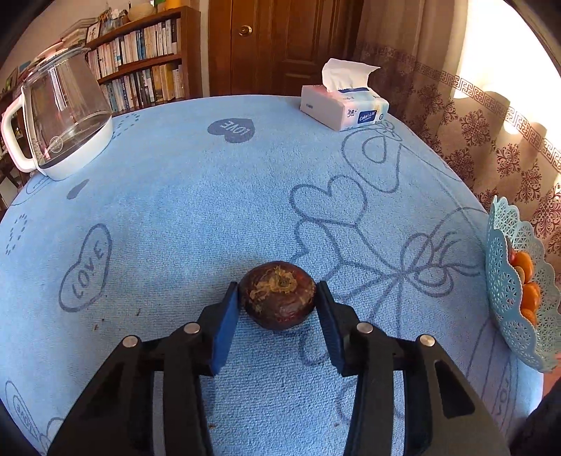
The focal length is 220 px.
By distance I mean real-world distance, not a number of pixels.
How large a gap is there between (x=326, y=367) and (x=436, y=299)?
0.339ft

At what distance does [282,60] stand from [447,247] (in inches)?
48.82

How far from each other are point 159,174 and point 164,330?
0.153 m

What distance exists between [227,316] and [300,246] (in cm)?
8.0

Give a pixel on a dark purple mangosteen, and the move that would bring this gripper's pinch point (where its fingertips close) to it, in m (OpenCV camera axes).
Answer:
[278,295], offset (0.000, -0.004, -0.028)

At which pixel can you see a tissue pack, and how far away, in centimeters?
(345,105), 24.5 centimeters

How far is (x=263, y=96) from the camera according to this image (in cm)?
33.9

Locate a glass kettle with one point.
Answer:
(63, 116)

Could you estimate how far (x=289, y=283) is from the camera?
10.8 cm

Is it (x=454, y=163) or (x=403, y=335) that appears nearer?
(x=403, y=335)

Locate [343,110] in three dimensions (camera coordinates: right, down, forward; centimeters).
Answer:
(8.8, -16.3, 24.8)

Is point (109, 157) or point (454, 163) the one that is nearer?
point (109, 157)

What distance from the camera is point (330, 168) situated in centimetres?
21.2

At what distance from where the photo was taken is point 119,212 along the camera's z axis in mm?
157

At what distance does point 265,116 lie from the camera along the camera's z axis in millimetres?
285

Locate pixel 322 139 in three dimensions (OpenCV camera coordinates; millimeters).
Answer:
(56, -116, 250)

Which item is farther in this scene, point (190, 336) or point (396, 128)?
point (396, 128)

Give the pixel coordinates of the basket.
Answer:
(505, 288)

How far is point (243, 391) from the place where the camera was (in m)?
0.092

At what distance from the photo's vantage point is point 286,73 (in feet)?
3.229

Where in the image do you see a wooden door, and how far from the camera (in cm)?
(281, 46), 85.6 cm

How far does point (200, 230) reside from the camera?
0.505 feet

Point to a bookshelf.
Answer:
(140, 60)
